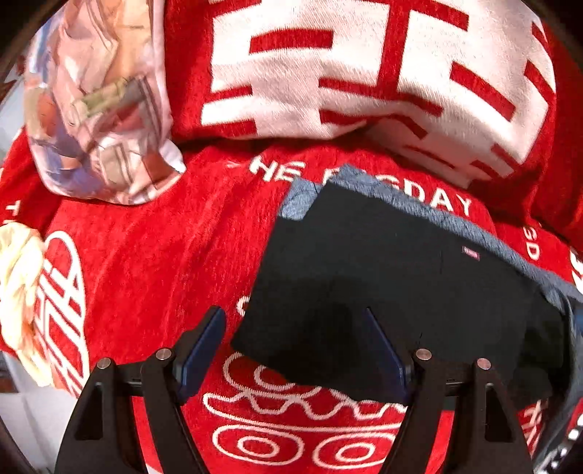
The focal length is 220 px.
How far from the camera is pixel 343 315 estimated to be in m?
0.138

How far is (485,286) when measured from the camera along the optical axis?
0.138 meters

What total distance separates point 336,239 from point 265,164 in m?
0.093

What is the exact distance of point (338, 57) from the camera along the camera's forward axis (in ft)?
0.357

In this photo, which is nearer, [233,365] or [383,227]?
[233,365]

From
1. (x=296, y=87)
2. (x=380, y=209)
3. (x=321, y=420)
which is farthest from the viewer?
(x=380, y=209)

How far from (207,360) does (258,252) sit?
95 mm

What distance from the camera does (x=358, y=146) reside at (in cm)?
19.8

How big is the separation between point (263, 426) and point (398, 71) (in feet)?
0.822

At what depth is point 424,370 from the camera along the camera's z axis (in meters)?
0.061

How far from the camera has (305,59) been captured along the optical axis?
0.114 metres

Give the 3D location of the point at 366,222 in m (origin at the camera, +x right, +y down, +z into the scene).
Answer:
(0.057, -0.020, 0.169)

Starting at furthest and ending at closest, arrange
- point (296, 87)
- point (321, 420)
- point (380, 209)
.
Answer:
point (380, 209) → point (296, 87) → point (321, 420)

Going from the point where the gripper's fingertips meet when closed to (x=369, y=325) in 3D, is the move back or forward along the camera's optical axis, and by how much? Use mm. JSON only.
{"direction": "back", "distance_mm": 32}

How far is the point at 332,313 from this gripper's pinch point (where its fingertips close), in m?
0.027

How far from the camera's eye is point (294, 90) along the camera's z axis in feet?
0.460

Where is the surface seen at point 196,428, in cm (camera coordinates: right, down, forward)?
(-6.5, 12.2, 10.5)

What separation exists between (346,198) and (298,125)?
0.247 ft

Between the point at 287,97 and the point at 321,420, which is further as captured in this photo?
the point at 287,97

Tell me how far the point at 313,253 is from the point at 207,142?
0.527 feet

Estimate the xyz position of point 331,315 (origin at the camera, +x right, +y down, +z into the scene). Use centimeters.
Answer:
(2.4, 4.3, 13.9)

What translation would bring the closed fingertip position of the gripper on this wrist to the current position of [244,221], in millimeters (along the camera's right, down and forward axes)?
(-38, -56, 43)

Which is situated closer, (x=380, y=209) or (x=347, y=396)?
(x=347, y=396)

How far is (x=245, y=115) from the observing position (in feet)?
0.537

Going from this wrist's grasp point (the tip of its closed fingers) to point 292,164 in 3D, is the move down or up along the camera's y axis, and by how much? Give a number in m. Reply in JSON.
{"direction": "up", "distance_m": 0.108}

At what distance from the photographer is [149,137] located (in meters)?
0.161

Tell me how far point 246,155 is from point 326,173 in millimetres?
79
